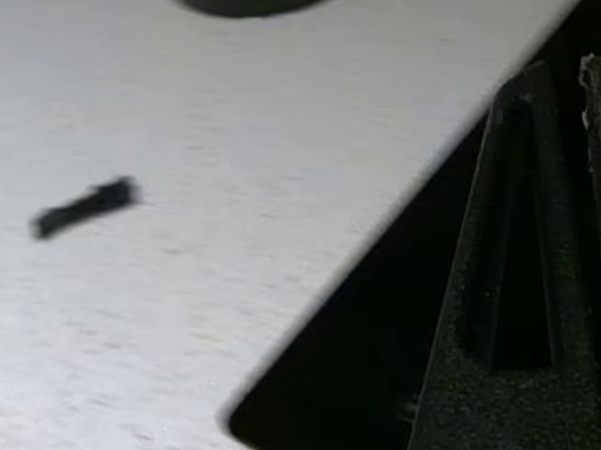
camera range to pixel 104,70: 22.9 inches
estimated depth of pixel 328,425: 15.0 inches
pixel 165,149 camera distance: 20.5 inches
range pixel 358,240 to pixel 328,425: 3.9 inches
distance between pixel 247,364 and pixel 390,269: 2.9 inches
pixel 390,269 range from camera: 16.9 inches
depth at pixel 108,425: 16.1 inches
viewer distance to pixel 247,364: 16.3 inches
